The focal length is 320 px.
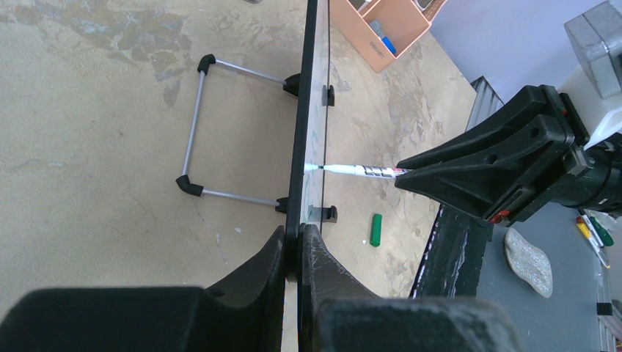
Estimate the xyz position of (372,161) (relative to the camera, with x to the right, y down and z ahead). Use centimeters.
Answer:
(8.1, -2.5, 45.2)

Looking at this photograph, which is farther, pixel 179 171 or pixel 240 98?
pixel 240 98

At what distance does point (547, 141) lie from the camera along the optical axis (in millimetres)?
197

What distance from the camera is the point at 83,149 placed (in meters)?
0.258

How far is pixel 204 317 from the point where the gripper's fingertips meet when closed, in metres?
0.113

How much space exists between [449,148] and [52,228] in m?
0.315

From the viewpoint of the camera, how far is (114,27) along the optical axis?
303mm

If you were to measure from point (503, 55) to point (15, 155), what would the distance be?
2.763ft

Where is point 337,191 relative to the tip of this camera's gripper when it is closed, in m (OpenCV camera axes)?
(0.035, -0.010, 0.249)

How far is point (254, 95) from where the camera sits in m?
0.371

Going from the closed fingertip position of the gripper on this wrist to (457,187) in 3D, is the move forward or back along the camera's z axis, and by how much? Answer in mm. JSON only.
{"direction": "forward", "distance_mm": 110}

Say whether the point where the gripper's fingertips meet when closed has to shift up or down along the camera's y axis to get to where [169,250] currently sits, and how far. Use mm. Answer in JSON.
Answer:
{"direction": "down", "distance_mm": 37}

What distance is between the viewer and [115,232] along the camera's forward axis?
0.253 metres

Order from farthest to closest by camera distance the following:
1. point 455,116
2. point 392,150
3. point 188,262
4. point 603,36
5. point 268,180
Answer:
1. point 455,116
2. point 392,150
3. point 268,180
4. point 188,262
5. point 603,36

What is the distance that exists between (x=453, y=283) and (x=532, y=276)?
0.663 feet

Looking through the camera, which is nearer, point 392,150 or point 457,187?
point 457,187

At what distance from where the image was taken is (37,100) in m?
0.251

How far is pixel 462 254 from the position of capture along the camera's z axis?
490 mm

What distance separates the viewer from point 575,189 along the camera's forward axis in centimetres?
22.6

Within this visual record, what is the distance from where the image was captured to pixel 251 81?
14.77 inches

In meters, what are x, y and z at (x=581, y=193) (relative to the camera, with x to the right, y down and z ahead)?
(0.195, 0.010, 0.228)

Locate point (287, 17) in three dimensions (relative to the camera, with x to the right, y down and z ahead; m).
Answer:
(-0.040, -0.228, 0.444)

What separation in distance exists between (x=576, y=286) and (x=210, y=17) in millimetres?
877

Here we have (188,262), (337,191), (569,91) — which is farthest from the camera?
(337,191)

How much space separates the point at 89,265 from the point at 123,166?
8.4cm

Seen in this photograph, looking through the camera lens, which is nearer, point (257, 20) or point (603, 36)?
point (603, 36)

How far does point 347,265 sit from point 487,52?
0.628 meters
